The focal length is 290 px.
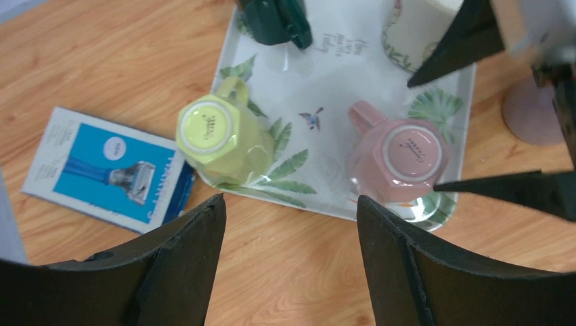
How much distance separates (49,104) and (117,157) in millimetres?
157

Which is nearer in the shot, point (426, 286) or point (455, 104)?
point (426, 286)

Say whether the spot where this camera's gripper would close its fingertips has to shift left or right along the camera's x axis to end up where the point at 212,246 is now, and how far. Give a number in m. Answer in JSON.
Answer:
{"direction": "left", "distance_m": 0.032}

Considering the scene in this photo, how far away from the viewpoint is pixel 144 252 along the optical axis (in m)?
0.076

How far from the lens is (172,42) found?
1.329 ft

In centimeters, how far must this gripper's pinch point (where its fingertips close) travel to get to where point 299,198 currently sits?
20.1

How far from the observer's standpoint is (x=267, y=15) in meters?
0.328

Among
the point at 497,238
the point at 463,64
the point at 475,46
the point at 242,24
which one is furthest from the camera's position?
the point at 242,24

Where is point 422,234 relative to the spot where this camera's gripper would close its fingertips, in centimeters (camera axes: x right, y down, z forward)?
(4.3, 0.5, -5.4)

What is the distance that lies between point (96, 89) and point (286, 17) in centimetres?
28.3

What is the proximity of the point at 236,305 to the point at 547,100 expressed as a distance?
388 mm

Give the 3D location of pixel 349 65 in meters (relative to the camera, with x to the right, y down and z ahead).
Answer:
(0.071, -0.126, 0.369)

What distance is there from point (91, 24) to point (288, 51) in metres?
0.295

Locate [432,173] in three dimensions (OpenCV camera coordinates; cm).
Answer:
(11.1, 0.6, 23.4)

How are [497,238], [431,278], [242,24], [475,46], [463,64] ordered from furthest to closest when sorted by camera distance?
1. [242,24]
2. [497,238]
3. [463,64]
4. [475,46]
5. [431,278]

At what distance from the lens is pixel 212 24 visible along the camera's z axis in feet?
1.326

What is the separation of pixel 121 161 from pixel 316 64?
0.268 m

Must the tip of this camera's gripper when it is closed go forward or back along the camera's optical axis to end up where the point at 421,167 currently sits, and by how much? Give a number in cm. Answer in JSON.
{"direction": "forward", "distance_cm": 8.6}

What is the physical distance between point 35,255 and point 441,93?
54.8cm

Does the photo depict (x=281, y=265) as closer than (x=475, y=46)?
No

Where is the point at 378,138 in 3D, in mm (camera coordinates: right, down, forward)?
(71, -23, 244)

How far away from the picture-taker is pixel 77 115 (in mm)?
361

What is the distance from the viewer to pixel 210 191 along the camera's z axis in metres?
0.365

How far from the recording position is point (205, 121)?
0.260 m

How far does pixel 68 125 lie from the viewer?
1.183 feet

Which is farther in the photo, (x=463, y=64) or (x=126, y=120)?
(x=126, y=120)

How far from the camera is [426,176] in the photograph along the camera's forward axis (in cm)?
23.4
